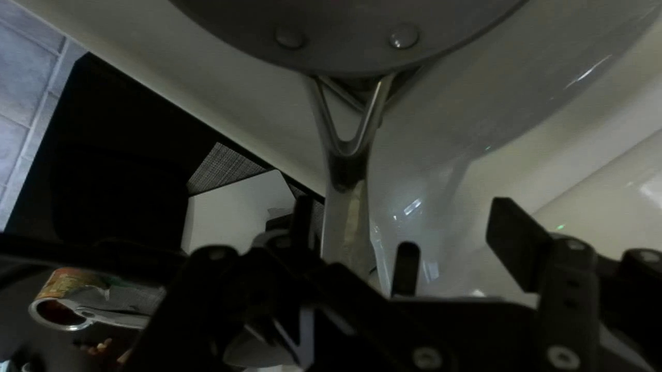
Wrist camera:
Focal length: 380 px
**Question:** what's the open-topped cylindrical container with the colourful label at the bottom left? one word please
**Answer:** can

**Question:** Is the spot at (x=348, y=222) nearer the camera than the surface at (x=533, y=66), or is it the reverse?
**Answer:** the spot at (x=348, y=222)

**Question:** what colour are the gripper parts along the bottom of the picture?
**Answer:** they're black.

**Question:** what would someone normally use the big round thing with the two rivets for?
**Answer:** it's normally used for cooking food on a stove.

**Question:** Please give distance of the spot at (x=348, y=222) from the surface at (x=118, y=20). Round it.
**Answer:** 0.18 m

